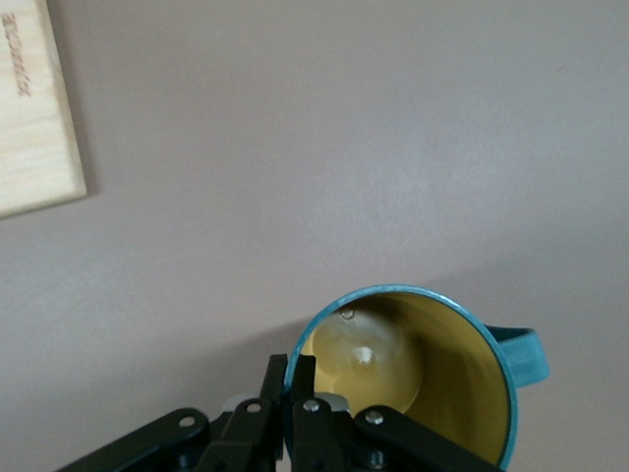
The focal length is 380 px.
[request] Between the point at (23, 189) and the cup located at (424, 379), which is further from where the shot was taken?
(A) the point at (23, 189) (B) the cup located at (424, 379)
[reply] (A) the point at (23, 189)
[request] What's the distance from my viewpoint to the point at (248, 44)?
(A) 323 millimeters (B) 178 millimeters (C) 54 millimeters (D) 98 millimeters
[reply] (A) 323 millimeters
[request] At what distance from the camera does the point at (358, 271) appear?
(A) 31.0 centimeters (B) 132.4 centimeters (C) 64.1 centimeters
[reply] (A) 31.0 centimeters
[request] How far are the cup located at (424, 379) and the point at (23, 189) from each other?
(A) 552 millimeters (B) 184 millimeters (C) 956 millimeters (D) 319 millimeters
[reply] (D) 319 millimeters
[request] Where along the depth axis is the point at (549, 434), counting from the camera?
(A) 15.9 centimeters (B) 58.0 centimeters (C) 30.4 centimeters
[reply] (C) 30.4 centimeters
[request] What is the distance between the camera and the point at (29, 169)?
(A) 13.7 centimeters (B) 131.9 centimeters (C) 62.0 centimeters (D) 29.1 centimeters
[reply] (D) 29.1 centimeters
